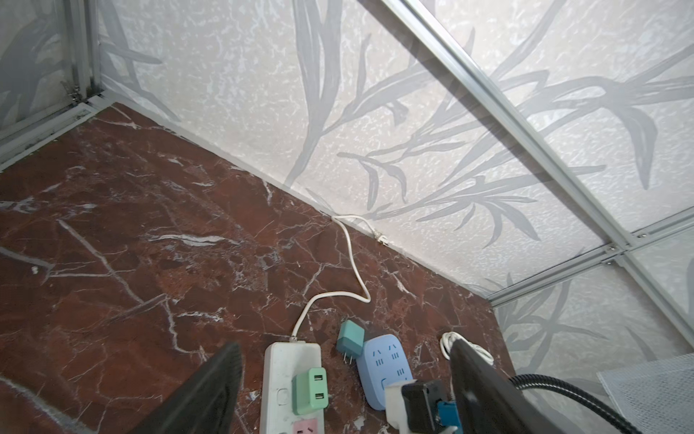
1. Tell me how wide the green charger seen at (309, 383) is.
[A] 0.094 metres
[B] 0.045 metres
B
